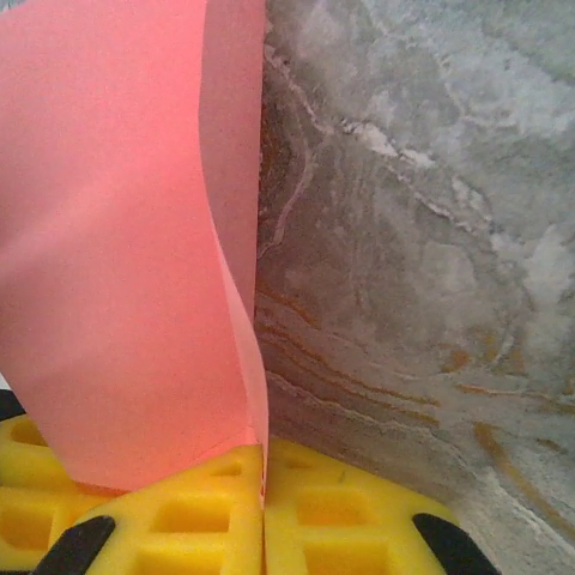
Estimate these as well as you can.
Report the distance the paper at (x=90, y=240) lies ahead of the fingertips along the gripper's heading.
Roughly 2.1cm ahead of the tips.
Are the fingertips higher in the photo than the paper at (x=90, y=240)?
No.
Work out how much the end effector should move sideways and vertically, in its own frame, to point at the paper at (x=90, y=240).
You'd move 3.5cm left and 4.0cm up.
